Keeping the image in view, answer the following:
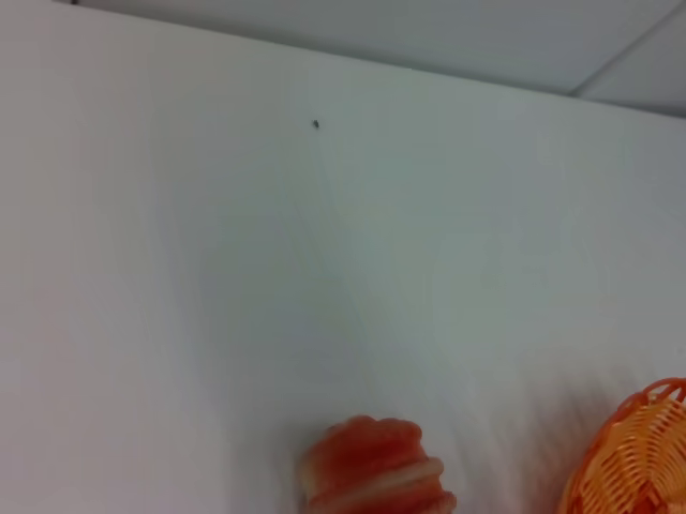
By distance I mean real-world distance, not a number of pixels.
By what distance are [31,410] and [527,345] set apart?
25.1cm

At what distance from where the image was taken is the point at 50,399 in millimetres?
227

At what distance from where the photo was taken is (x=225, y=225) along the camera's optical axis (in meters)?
0.30

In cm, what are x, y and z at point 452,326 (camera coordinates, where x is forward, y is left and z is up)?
(33.9, -6.1, -3.5)

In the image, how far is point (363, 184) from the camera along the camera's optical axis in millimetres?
354

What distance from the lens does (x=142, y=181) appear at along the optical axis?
0.932 feet

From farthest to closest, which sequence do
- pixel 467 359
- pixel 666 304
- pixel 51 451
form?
pixel 666 304 → pixel 467 359 → pixel 51 451

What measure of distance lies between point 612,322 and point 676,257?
0.12 m

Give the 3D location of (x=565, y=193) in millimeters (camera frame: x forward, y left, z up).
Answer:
(455, -159, 46)

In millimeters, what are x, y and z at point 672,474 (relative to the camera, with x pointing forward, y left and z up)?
(352, -180, -115)

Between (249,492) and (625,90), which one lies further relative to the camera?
(625,90)

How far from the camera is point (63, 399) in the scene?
0.750ft

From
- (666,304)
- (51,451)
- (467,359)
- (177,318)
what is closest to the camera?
(51,451)

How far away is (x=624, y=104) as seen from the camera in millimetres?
571

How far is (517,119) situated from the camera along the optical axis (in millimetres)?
467

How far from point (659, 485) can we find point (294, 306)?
0.725 ft

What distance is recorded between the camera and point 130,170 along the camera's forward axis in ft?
0.93

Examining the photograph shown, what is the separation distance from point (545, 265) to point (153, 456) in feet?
0.87

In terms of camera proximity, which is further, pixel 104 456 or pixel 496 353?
pixel 496 353

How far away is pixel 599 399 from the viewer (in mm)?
373

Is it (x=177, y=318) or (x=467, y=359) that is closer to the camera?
(x=177, y=318)

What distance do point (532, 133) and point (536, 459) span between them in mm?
240

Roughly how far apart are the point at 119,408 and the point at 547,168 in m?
0.34
